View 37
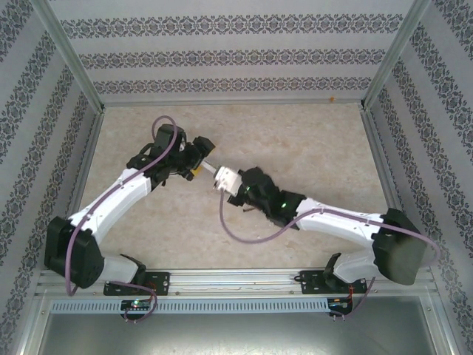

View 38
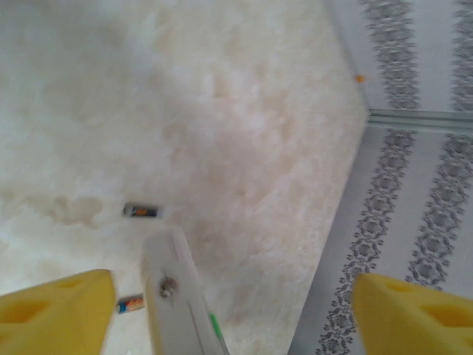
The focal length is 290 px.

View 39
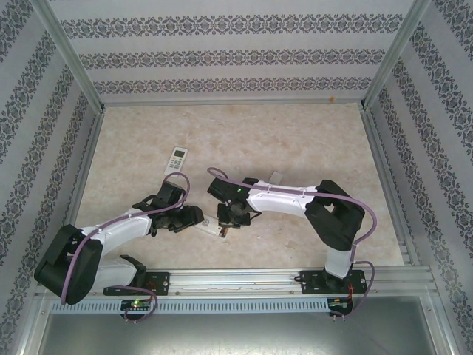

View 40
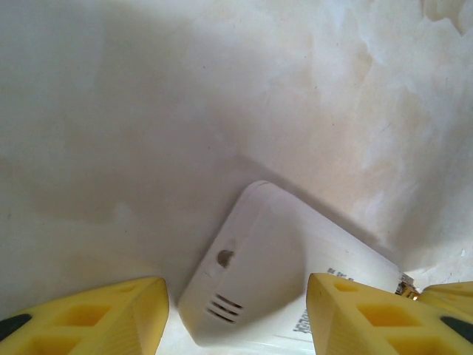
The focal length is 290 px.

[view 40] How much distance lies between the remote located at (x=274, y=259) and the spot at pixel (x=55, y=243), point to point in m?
0.061
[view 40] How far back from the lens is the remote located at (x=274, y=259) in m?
0.091
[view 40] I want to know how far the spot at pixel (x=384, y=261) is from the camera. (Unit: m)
0.127
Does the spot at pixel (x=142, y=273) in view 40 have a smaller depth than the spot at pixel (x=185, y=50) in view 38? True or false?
True
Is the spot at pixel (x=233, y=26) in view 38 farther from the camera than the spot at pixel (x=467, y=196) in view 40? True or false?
True
